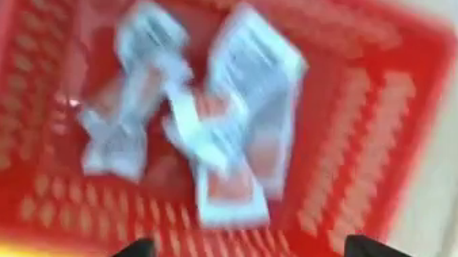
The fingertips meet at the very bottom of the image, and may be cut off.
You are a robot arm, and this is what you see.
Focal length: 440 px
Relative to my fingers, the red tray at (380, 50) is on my right.
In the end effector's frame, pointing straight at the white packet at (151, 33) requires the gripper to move up.
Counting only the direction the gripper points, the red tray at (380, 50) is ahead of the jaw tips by 88 millimeters.
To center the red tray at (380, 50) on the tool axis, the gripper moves 60 millimeters right and 42 millimeters up.
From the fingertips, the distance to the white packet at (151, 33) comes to 106 millimeters.
